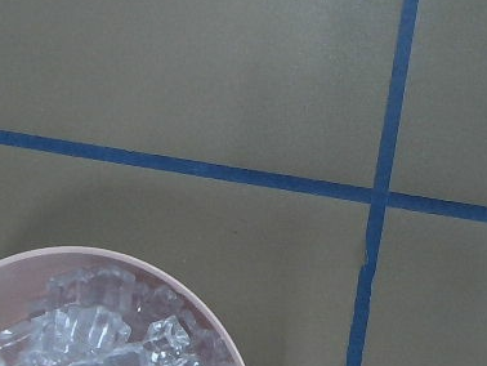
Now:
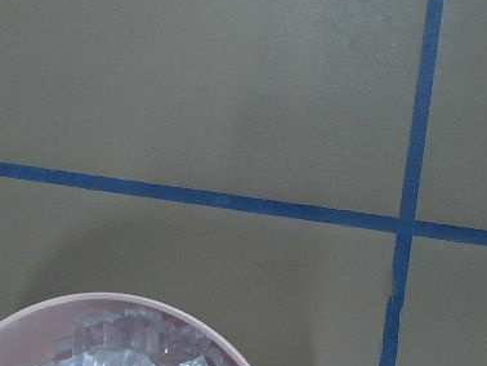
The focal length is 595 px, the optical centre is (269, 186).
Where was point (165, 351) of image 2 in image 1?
[138, 310]
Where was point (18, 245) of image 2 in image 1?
out of view
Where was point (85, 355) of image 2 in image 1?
[58, 311]
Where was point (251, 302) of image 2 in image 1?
[226, 269]
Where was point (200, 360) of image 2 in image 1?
[172, 319]
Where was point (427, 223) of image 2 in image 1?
[401, 195]
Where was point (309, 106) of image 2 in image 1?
[288, 78]
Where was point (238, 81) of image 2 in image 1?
[219, 52]
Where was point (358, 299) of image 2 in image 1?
[331, 268]
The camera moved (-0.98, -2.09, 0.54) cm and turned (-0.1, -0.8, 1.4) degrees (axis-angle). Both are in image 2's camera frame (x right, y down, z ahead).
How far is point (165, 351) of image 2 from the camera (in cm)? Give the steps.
Same point in image 1: (138, 310)
Lens distortion: small
With the camera's turn undone = (138, 310) rotated by (0.1, 0.8, -1.4) degrees = (150, 312)
Parallax in y = 312 - 351 = -39 px
Pixels from centre = 312 - 186 = 126 px
Depth = (focal length × move down - pixels from centre × move ahead) / parallax = (595 × (-2.09) - 126 × 0.54) / (-39) = (-1243.55 - 68.04) / (-39) = -1311.59 / (-39) = 33.6 cm
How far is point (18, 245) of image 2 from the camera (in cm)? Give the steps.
Same point in image 1: out of view, so can't triangulate
Depth ≈ 41.3 cm
